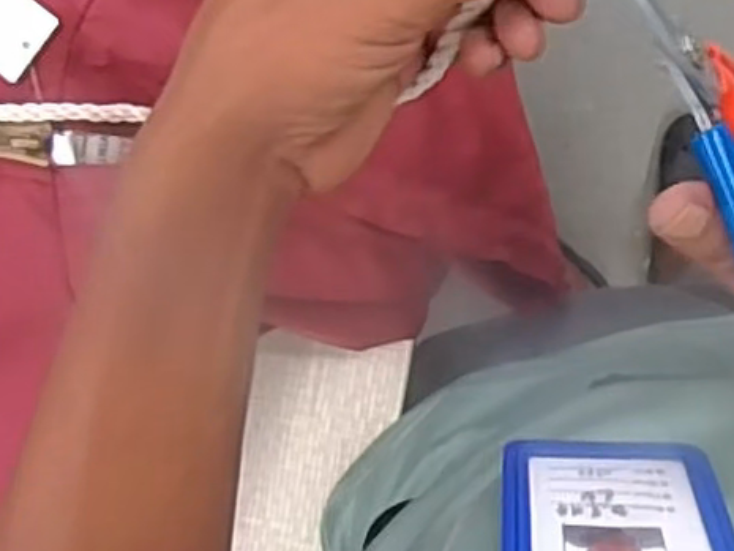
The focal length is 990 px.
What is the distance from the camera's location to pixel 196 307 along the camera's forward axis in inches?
11.22

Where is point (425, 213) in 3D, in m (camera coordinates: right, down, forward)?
(0.028, -0.029, 0.455)

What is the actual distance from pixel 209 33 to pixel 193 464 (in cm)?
12.1

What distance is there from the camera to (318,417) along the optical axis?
0.523 meters

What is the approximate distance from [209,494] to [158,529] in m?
0.020

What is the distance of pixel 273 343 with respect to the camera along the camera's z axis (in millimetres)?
513

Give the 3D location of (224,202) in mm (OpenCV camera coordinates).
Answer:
(-38, -20, 275)

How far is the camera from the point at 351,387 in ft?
1.698

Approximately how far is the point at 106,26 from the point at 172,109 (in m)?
0.166

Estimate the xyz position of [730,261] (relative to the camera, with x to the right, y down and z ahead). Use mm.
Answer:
(108, -4, 283)

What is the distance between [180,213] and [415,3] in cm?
8.5

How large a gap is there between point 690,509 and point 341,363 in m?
0.241

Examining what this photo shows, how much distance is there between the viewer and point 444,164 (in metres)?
0.446

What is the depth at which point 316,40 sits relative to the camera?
0.252 metres

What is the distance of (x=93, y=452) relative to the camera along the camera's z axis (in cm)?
28.2

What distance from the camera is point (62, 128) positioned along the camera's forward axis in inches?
16.54

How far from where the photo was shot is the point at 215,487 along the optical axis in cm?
30.6
